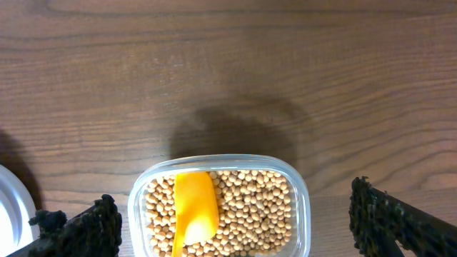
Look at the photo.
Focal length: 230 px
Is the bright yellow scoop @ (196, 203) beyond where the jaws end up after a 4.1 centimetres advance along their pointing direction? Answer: Yep
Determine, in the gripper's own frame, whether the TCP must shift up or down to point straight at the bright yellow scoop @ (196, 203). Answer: In the gripper's own frame, the vertical direction toward the bright yellow scoop @ (196, 203) is down.
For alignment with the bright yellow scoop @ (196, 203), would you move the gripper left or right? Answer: Measured against the claw, the bright yellow scoop @ (196, 203) lies left.
